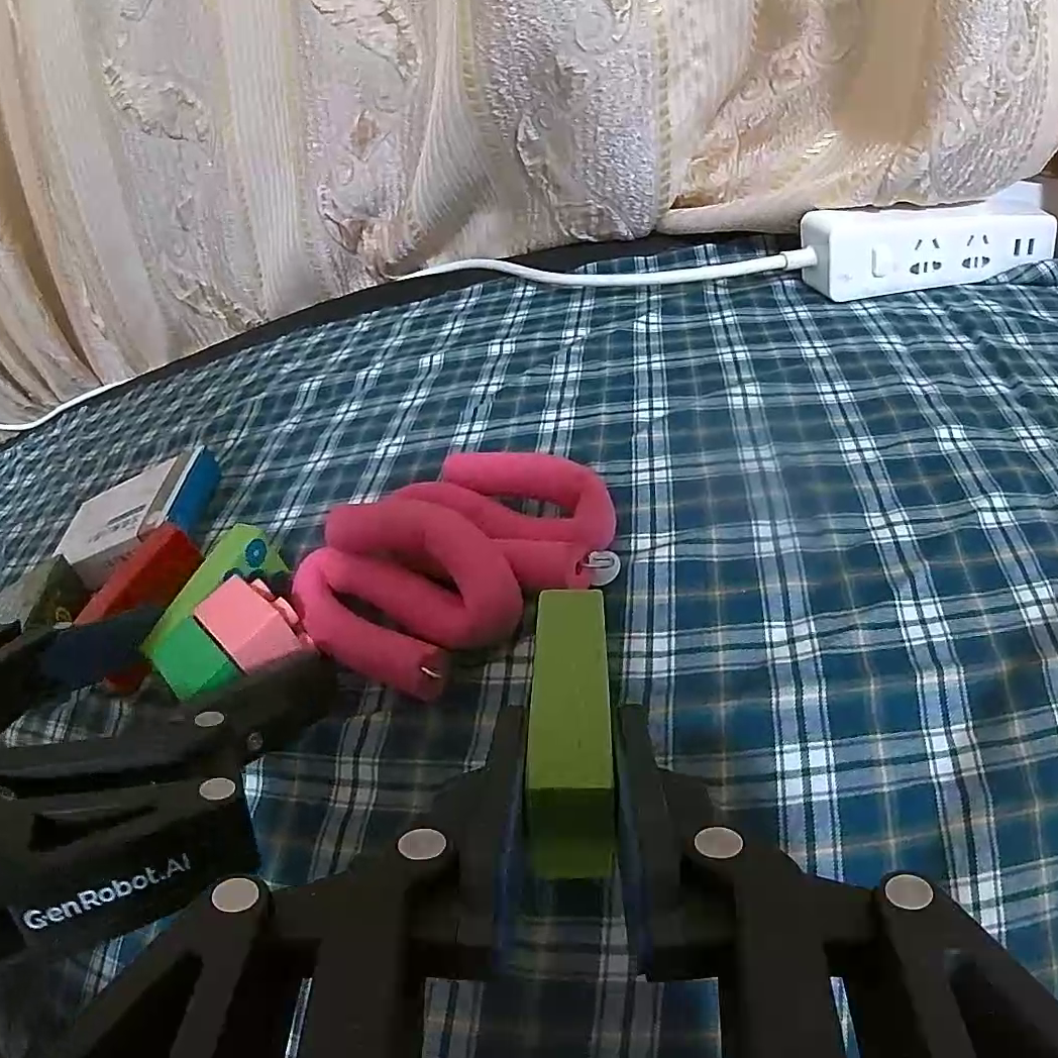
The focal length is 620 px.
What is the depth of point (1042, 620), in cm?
13.9
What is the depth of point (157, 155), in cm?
31.0
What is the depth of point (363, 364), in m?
0.334
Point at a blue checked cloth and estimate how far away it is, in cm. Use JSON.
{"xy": [912, 532], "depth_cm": 17.3}
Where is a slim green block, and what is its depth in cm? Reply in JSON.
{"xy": [569, 701], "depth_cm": 11.5}
